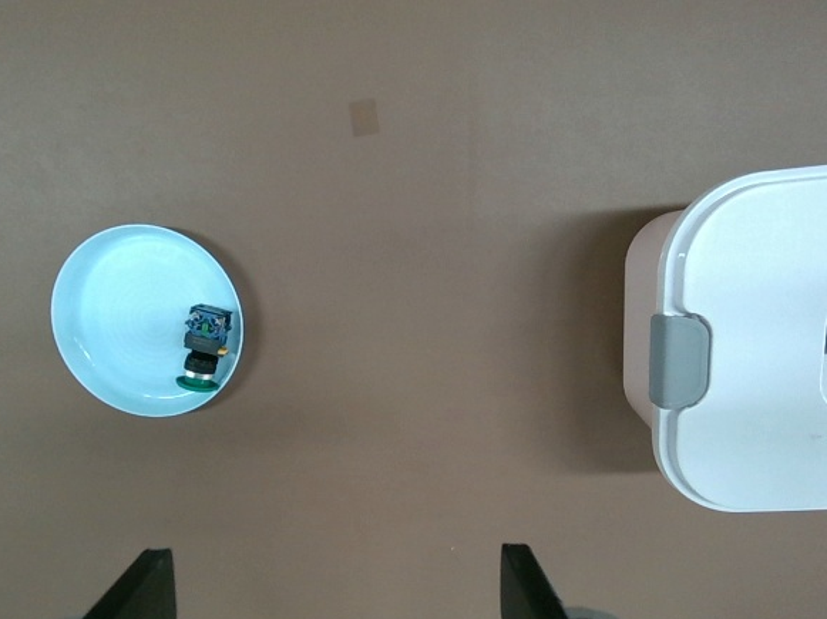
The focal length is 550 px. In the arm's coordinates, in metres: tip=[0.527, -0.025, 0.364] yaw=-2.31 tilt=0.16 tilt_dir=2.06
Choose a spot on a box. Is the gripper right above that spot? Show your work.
Box: pixel (757, 285)
Going straight down, the gripper lands at: (385, 322)
Gap right in the picture ≈ 0.247 m
Gap up in the picture ≈ 0.052 m
Picture right, in the arm's axes = (cos(yaw), sin(yaw)) = (cos(-2.31), sin(-2.31)) = (-0.674, -0.739)
Picture up, in the arm's axes = (-sin(yaw), cos(yaw)) = (0.739, -0.674)
Move = gap right × picture right + gap up × picture up = 0.247 × (-0.674, -0.739) + 0.052 × (0.739, -0.674) = (-0.128, -0.218) m
New position = tip + move = (0.527, -0.025) + (-0.128, -0.218) = (0.399, -0.243) m
Length of the move = √((-0.128)² + (-0.218)²) = 0.253 m
Lined up (within 0.02 m)? 0.253 ≥ 0.02, so no
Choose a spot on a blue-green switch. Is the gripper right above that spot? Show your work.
Blue-green switch: pixel (204, 347)
Going straight down, the gripper lands at: (385, 322)
Gap right in the picture ≈ -0.165 m
Gap up in the picture ≈ -0.016 m
Picture right, in the arm's axes = (cos(yaw), sin(yaw)) = (cos(-2.31), sin(-2.31)) = (-0.674, -0.739)
Picture up, in the arm's axes = (-sin(yaw), cos(yaw)) = (0.739, -0.674)
Move = gap right × picture right + gap up × picture up = -0.165 × (-0.674, -0.739) + (-0.016) × (0.739, -0.674) = (0.099, 0.133) m
New position = tip + move = (0.527, -0.025) + (0.099, 0.133) = (0.626, 0.108) m
Length of the move = √(0.099² + 0.133²) = 0.166 m
Lined up (within 0.02 m)? 0.166 ≥ 0.02, so no
